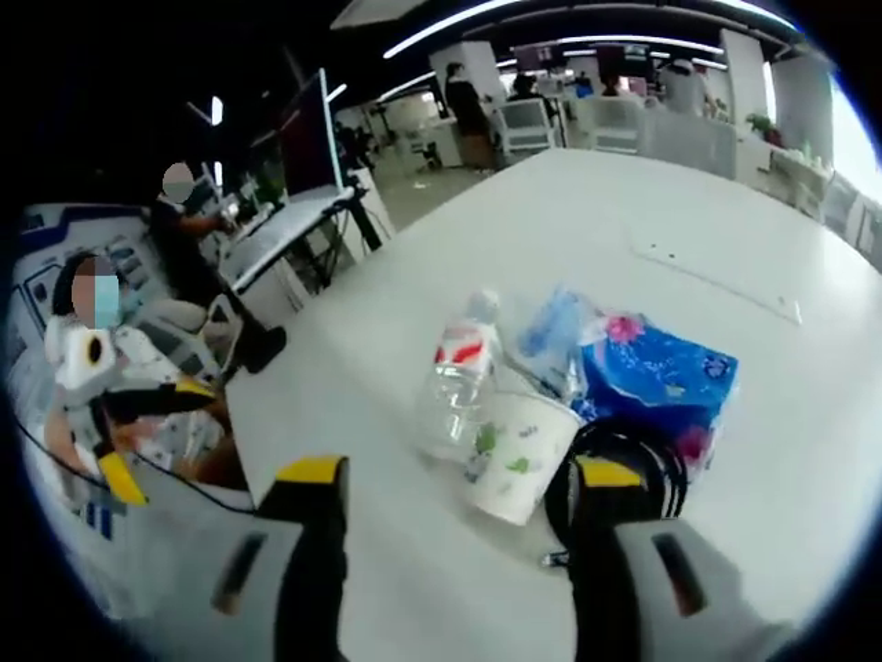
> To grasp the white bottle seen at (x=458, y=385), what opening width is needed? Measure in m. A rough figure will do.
Approximately 0.05 m.
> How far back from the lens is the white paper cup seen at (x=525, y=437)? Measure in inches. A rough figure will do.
Approximately 7 in.
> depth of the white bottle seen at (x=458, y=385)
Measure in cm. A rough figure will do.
Approximately 22 cm.
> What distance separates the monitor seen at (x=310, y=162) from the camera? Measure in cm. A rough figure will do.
Approximately 43 cm.
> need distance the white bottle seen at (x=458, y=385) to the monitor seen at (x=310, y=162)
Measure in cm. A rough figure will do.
Approximately 51 cm.
